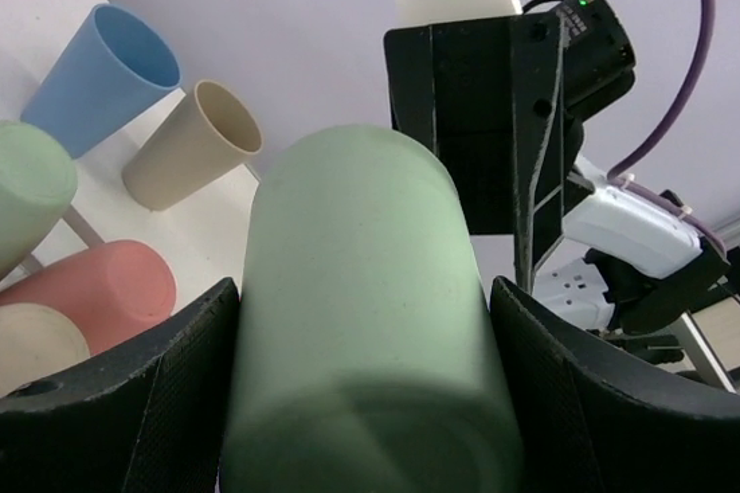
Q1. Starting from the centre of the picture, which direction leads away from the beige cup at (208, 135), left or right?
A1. Right

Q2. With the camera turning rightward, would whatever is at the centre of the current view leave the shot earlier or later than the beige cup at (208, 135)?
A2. Later

